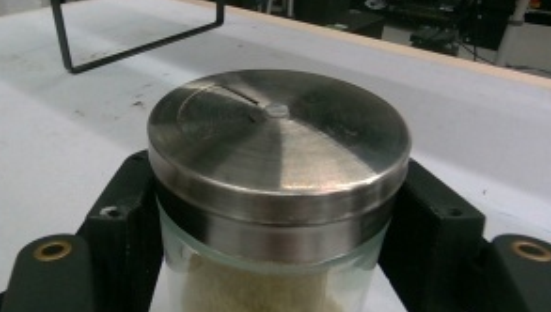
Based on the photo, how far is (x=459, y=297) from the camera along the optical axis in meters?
0.078

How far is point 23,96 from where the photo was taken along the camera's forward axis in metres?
0.290

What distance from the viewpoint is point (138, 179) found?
0.264 ft

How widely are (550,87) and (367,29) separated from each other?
1.408m

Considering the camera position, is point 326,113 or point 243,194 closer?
point 243,194

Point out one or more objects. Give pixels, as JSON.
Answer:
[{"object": "glass jar", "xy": [273, 239]}]

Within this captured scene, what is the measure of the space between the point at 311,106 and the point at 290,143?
0.017 meters

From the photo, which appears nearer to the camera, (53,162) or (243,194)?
(243,194)

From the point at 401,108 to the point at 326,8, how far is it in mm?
2193

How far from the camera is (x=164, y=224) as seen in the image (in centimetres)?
7.8

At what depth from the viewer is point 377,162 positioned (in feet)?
0.241

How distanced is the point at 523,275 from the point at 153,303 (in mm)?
132

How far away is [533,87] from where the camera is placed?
369 millimetres

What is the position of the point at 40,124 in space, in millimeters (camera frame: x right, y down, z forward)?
(-158, -21, 258)

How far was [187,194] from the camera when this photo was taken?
0.068m

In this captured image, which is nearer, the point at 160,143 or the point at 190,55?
the point at 160,143

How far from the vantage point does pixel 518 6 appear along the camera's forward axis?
1.475m

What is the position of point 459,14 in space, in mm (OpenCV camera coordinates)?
(1137, -887, 2681)
